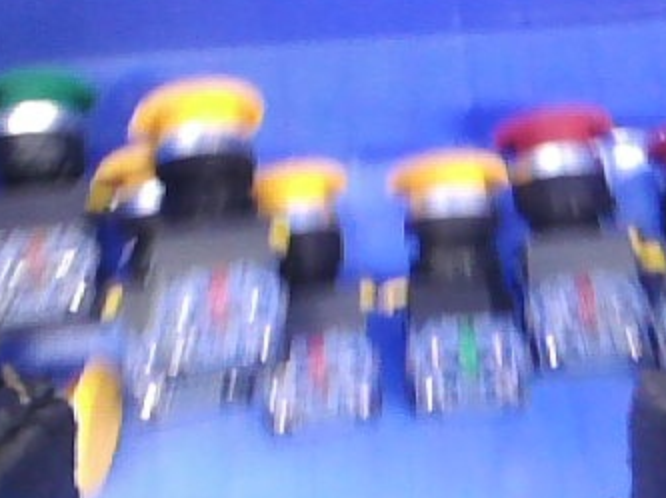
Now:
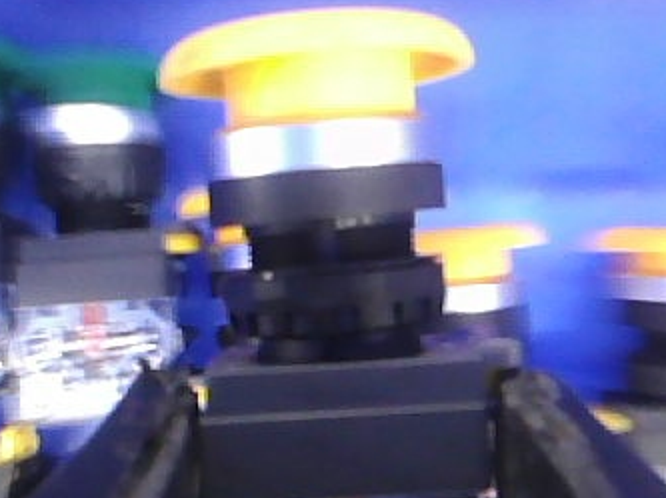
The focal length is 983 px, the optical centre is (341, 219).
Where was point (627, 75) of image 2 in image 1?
[405, 82]
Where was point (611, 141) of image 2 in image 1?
[398, 127]
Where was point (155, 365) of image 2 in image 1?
[79, 282]
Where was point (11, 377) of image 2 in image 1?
out of view
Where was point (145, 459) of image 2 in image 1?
on the gripper
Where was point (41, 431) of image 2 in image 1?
out of view
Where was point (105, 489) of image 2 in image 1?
on the gripper
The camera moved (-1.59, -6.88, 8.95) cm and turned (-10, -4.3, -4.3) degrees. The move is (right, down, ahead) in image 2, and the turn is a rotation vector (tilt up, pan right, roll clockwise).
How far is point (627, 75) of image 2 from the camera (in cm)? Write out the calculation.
Same point in image 1: (405, 82)
Lens distortion: small
Without the rotation = (405, 82) rotated by (10, 4.3, 4.3) degrees = (501, -93)
Shift in y = -93 − 75 = -168 px
Pixels from centre = -93 − 219 = -312 px
Depth = (focal length × move down − pixels from centre × move ahead) ÷ shift = (983 × (-6.88) − (-312) × 8.95) ÷ (-168) = (-6763.04 − (-2792.4)) ÷ (-168) = -3970.64 ÷ (-168) = 23.6 cm
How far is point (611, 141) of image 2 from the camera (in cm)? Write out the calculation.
Same point in image 1: (398, 127)
Lens distortion: small
Without the rotation = (398, 127) rotated by (10, 4.3, 4.3) degrees = (489, -44)
Shift in y = -44 − 141 = -185 px
Pixels from centre = -44 − 219 = -263 px
Depth = (focal length × move down − pixels from centre × move ahead) ÷ shift = (983 × (-6.88) − (-263) × 8.95) ÷ (-185) = (-6763.04 − (-2353.85)) ÷ (-185) = -4409.19 ÷ (-185) = 23.8 cm
